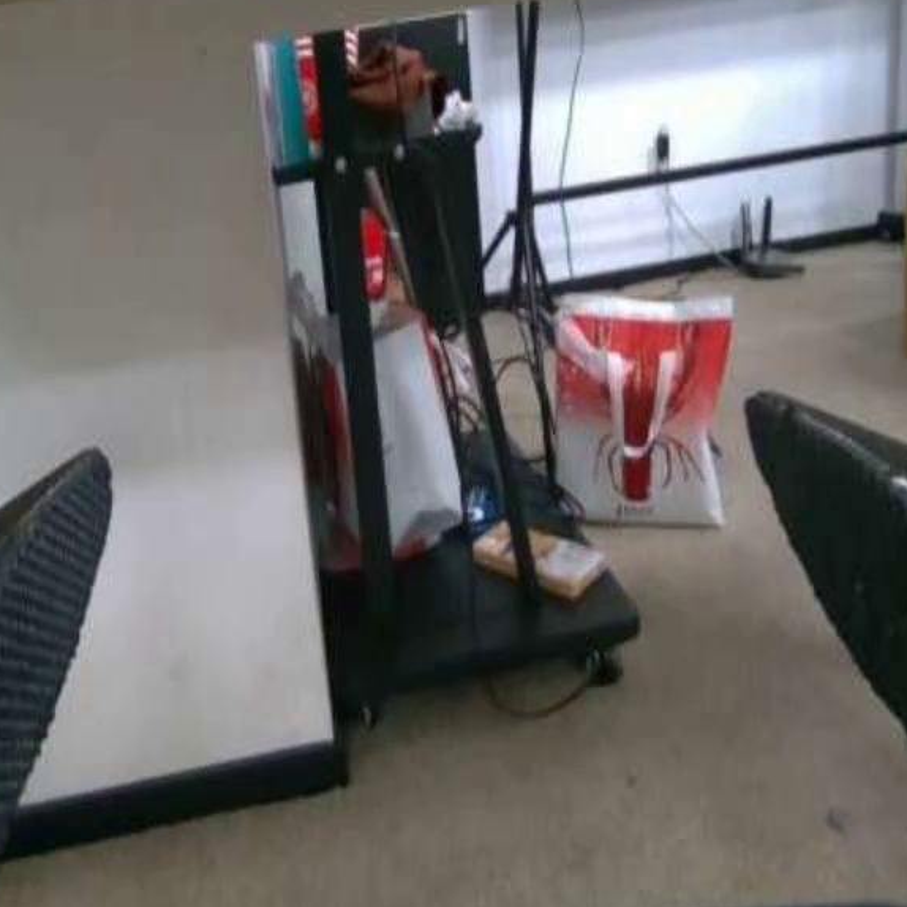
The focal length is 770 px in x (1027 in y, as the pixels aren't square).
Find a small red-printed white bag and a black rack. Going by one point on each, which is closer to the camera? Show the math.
Small red-printed white bag: pixel (640, 361), depth ≈ 133.4 cm
Black rack: pixel (424, 621), depth ≈ 108.7 cm
Comparison: 108.7 < 133.4
Closer: black rack
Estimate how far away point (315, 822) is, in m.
0.924
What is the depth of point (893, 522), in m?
0.091
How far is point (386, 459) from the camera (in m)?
1.107
